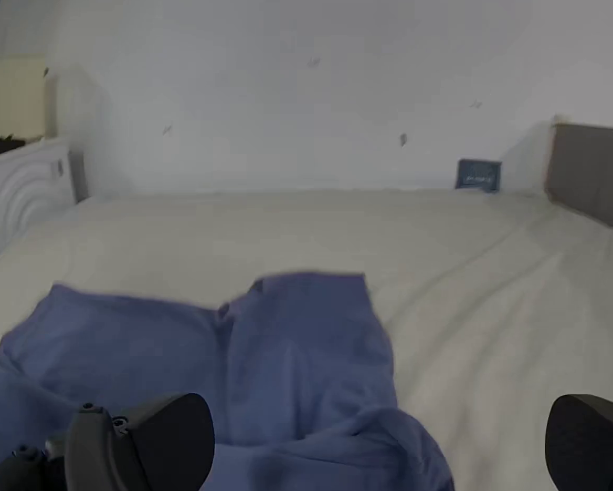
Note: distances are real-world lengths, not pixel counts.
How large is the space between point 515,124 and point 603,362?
1.035m

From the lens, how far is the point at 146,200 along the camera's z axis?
4.402 feet

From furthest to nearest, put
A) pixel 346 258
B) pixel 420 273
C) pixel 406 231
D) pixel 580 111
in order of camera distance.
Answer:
pixel 580 111
pixel 406 231
pixel 346 258
pixel 420 273

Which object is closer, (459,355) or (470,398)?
(470,398)

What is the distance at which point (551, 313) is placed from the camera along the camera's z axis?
307 mm

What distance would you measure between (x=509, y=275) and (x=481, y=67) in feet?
2.974

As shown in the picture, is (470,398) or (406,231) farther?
(406,231)

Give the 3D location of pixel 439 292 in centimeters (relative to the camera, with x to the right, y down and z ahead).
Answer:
(19.4, 7.0, 40.4)

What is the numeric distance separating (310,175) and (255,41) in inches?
23.12

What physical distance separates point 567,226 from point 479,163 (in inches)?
19.46

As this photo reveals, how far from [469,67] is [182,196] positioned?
128.4 cm

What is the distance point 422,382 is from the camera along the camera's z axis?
265 millimetres

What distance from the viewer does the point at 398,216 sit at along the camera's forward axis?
75.3 centimetres

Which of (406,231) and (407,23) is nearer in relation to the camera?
(406,231)

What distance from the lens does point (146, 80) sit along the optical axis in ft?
3.702

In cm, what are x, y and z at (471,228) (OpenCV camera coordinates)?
(38.8, -4.4, 63.0)

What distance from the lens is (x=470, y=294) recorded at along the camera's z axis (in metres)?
0.382

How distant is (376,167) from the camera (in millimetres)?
1082

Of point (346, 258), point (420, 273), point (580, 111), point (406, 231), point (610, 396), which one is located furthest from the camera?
point (580, 111)

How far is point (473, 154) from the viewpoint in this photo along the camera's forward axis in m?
0.983

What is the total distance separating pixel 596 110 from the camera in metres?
0.753

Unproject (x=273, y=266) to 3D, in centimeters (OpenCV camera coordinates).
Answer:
(-6.1, 3.7, 54.6)

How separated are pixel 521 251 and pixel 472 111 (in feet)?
2.327
